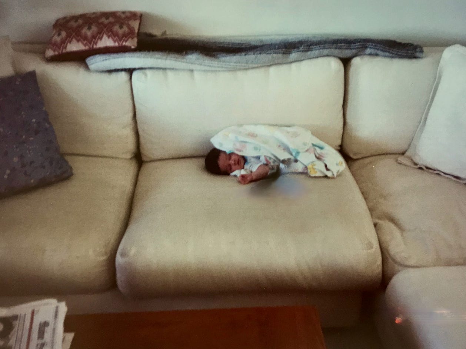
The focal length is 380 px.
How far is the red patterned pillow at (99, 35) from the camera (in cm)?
153.0
